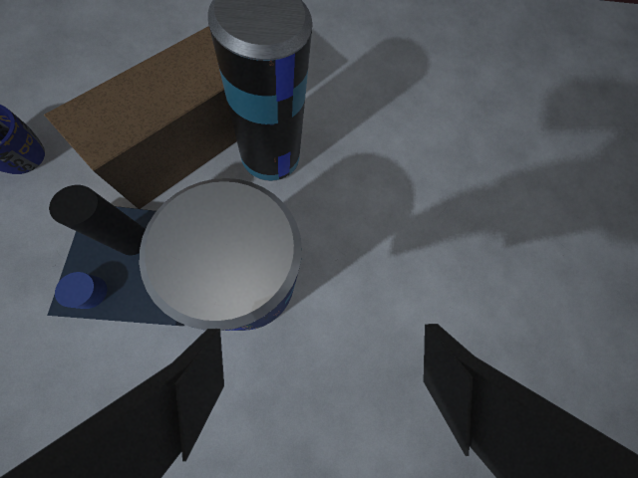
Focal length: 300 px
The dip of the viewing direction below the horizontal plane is 72 deg.
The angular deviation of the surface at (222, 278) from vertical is 90 deg.
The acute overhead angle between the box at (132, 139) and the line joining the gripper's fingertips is 43 deg.
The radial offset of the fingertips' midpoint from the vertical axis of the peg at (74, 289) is 15.5 cm.
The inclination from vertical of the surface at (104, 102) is 90 deg.
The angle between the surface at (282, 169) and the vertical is 0 deg.
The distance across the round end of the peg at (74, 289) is 2.3 cm.
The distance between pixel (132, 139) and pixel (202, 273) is 12.5 cm.
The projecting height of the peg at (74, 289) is 1.6 cm.
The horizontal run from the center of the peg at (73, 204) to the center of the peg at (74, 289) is 4.5 cm.
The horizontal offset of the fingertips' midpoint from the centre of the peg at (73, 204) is 14.8 cm.
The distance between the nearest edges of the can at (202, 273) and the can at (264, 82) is 5.4 cm.
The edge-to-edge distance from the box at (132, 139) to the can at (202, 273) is 7.0 cm.
